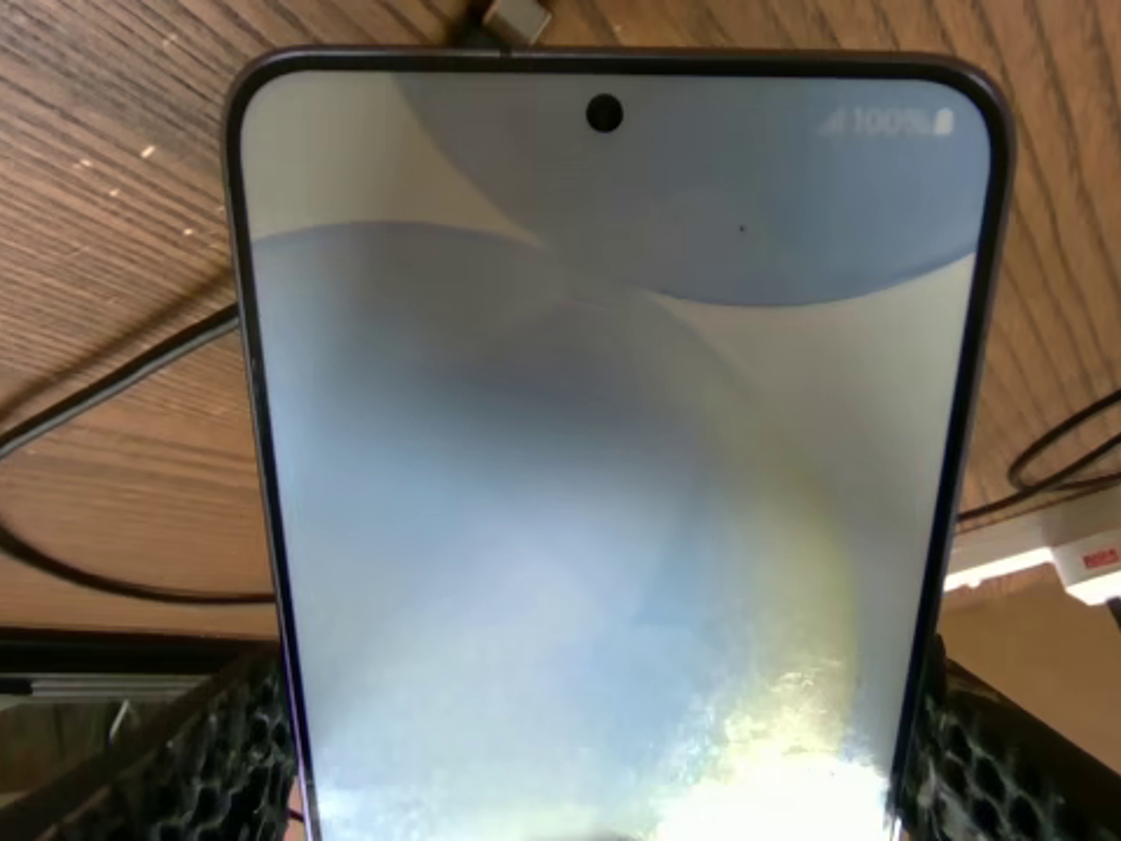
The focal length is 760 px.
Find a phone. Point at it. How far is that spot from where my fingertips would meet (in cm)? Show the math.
Where the fingertips would meet: at (605, 690), depth ≈ 9.5 cm
Phone: at (620, 265), depth ≈ 6.9 cm
Forward = object depth - fingertip depth = 6.9 - 9.5 = -2.6 cm
Right of the fingertips ≈ 0.2 cm
Down from the fingertips ≈ -4.8 cm
Distance = sqrt(forward^2 + right^2 + down^2) = sqrt((-2.6)^2 + 0.2^2 + (-4.8)^2) = 5.5 cm
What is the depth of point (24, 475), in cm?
21.0
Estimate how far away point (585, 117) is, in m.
0.07
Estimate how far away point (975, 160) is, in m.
0.07
